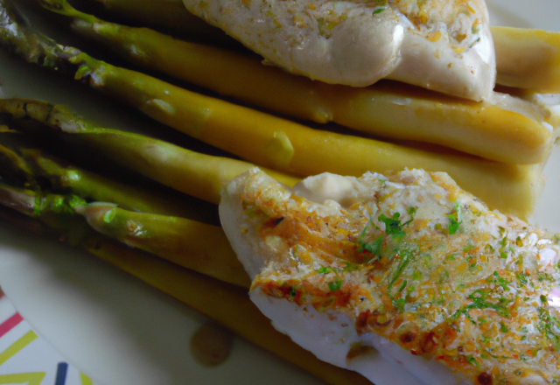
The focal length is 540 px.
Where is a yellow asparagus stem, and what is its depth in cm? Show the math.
Position in the image: (314, 144)
Opposite edges: (90, 81), (538, 193)
Size in pixels = sqrt((538 - 90)**2 + (193 - 81)**2) = 462 px
Physical size ~ 15.0 cm
Depth = focal length * physical size / size in pixels = 540 * 15.0 / 462 = 17.5 cm
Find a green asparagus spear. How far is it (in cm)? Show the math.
Position in the image: (106, 187)
Opposite edges: (27, 163), (200, 215)
Size in pixels = sqrt((200 - 27)**2 + (215 - 163)**2) = 181 px
Physical size ~ 6.1 cm
Depth = focal length * physical size / size in pixels = 540 * 6.1 / 181 = 18.2 cm
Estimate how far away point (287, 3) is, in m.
0.165
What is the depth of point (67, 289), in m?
0.174
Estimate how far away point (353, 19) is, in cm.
16.1
